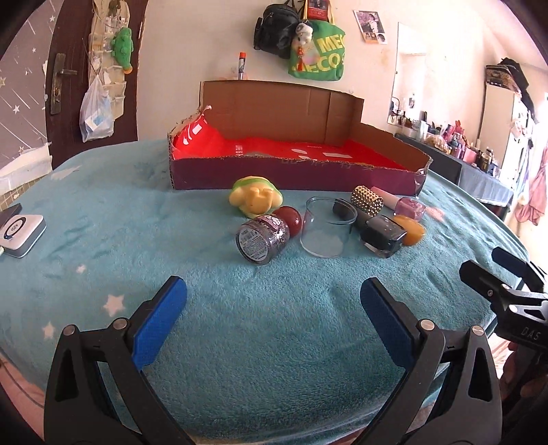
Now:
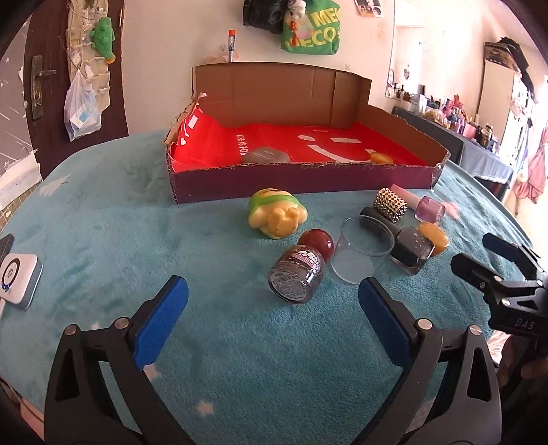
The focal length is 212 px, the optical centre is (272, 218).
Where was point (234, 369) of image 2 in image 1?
[191, 310]
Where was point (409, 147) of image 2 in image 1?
[396, 159]
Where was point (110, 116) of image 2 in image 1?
[122, 124]
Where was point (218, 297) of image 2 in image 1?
[192, 254]
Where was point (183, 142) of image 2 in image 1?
[186, 142]
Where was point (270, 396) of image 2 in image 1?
[219, 339]
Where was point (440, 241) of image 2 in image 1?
[414, 230]
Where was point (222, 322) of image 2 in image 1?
[190, 272]
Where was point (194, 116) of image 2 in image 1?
[198, 125]
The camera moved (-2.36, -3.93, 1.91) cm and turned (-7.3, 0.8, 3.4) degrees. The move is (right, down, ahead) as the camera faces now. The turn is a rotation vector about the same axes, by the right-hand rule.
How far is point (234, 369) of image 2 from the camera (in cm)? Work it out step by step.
Match in image 1: (191, 310)
Lens distortion: too large to triangulate
Estimated depth ≈ 8.9 cm
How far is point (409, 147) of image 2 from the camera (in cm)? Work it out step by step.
Match in image 1: (396, 159)
Lens distortion: too large to triangulate
Estimated depth ≈ 29.3 cm
